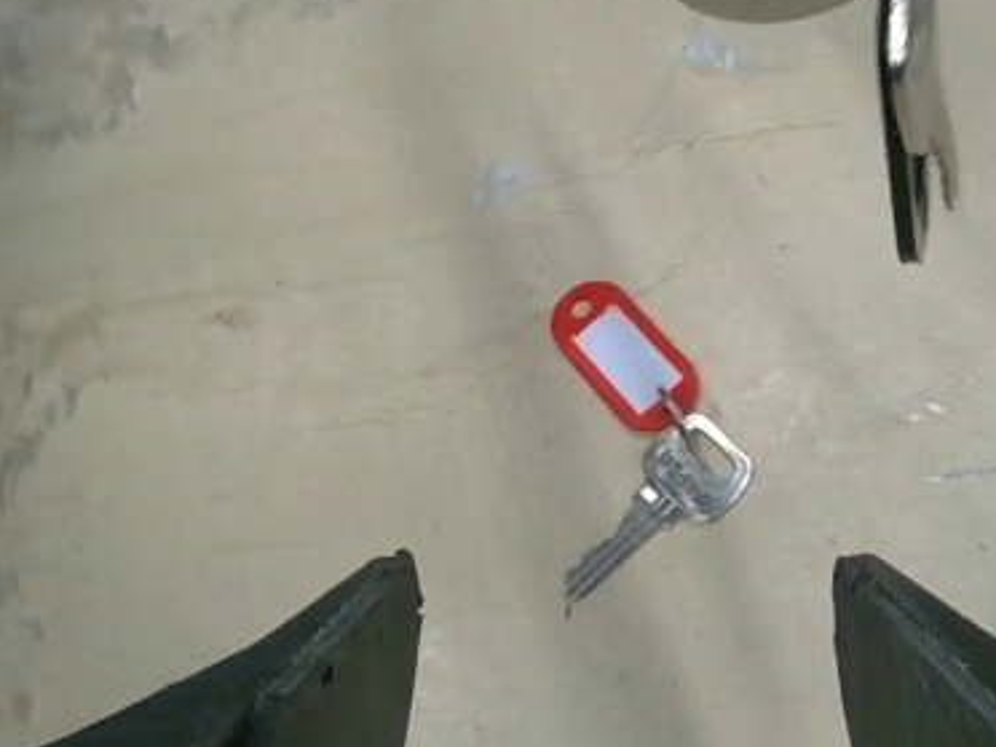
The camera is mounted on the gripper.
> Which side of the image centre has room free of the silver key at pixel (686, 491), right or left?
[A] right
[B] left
B
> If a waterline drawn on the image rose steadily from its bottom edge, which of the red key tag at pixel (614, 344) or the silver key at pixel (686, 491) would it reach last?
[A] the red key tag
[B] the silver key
A
